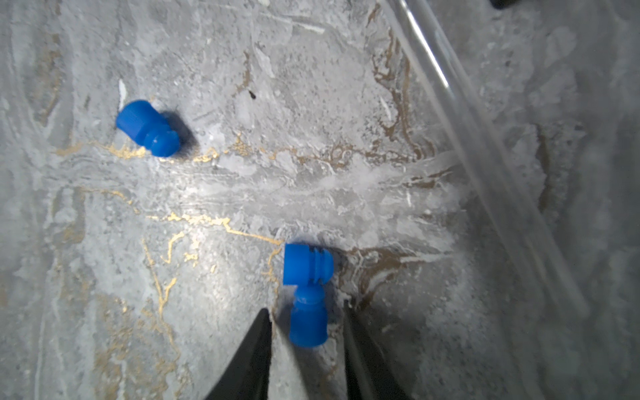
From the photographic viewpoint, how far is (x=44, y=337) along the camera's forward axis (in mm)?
109

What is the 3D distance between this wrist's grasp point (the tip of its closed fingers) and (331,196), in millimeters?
52

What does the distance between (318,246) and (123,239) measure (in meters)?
0.09

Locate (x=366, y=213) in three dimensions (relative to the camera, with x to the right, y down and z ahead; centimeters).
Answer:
(2.5, 0.7, 10.1)

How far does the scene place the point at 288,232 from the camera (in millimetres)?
103

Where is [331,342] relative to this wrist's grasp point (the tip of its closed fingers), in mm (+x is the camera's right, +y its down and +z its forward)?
(9, 12, 7)

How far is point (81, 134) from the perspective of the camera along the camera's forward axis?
0.11m

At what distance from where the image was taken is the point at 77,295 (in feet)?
0.35

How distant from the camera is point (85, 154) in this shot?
107mm

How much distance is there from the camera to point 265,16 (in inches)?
4.01

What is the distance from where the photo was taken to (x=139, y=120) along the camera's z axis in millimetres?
90

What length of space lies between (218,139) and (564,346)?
0.18 metres

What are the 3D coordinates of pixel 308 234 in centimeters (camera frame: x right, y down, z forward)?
(-0.1, 1.6, 10.2)

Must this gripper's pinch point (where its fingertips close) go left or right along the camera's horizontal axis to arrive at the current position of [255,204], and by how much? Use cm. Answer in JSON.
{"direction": "left", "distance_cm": 2.6}

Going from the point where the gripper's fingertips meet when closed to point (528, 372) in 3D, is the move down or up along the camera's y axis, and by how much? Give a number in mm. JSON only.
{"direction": "down", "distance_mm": 22}

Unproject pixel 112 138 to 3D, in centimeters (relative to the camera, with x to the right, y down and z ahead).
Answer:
(-9.3, -2.5, 10.6)

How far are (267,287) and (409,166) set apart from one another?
8.3 centimetres

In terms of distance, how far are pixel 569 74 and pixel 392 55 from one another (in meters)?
0.08

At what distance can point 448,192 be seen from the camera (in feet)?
0.33

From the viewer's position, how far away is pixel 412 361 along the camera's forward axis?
3.98 inches

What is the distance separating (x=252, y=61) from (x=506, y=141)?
118mm

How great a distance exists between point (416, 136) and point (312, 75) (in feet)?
0.18
